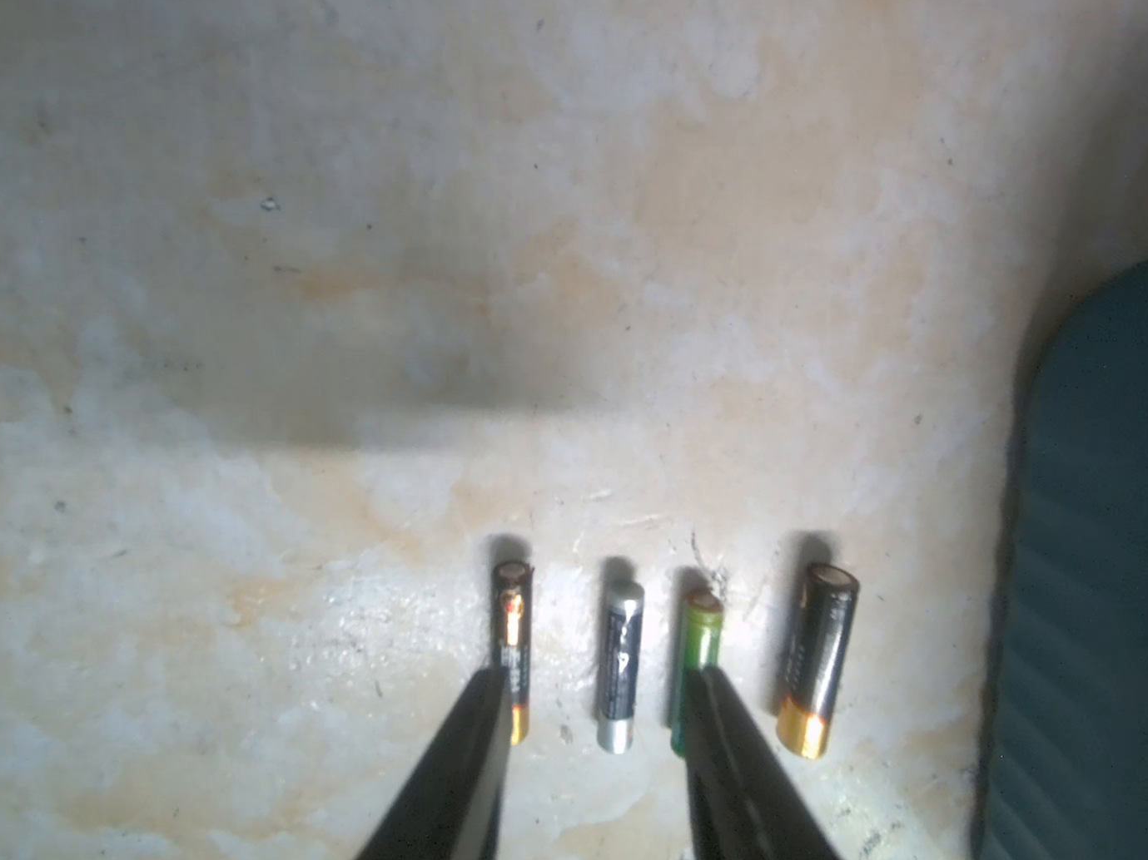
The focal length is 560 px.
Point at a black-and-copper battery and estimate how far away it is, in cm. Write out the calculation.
Pixel: (828, 592)
Endpoints: (797, 753), (834, 566)
Size in pixels = sqrt((834 - 797)^2 + (753 - 566)^2) = 191 px
Real size ≈ 5.1 cm
Distance = focal length * real size / size in pixels = 560 * 5.1 / 191 = 15.0 cm
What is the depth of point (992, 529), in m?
0.17
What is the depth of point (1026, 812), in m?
0.16
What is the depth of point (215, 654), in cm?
13.3
